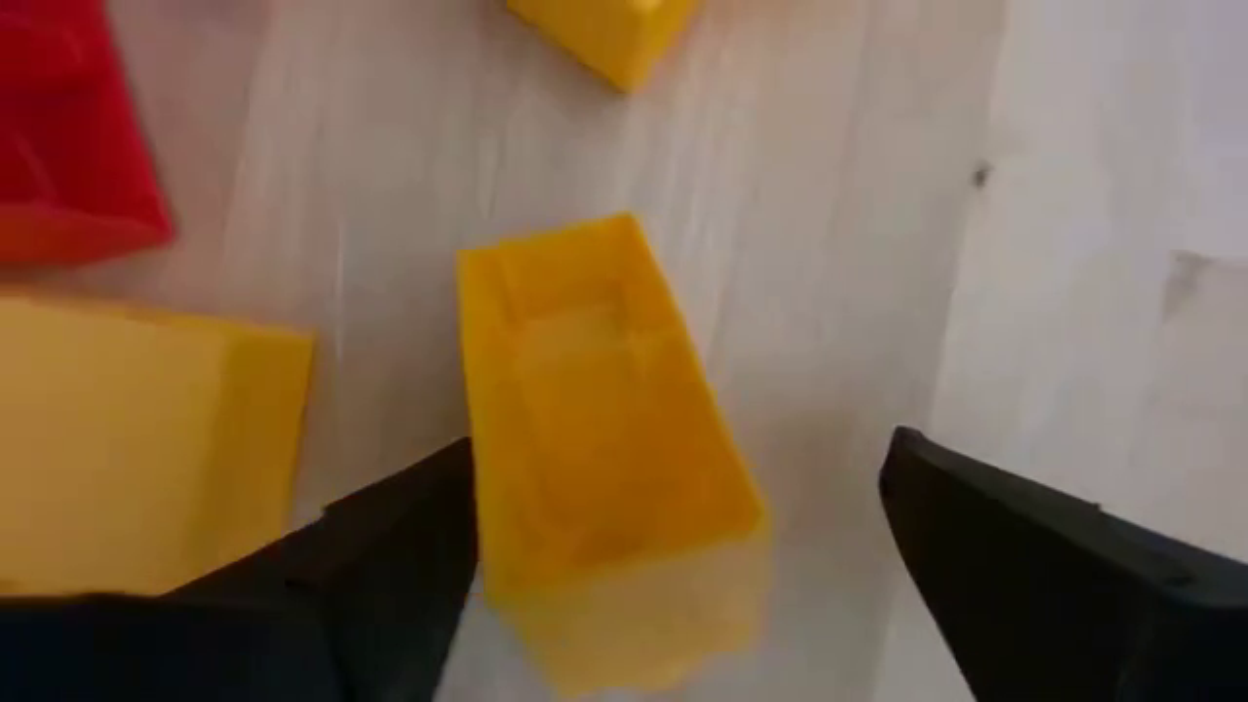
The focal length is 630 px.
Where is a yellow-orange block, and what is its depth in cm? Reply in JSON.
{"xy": [621, 513], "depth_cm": 8.1}
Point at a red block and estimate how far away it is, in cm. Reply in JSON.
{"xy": [84, 213], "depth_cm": 9.9}
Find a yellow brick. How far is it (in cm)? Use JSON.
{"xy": [617, 32], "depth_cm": 10.3}
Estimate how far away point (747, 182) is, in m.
0.126
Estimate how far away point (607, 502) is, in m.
0.082
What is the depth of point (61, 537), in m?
0.085
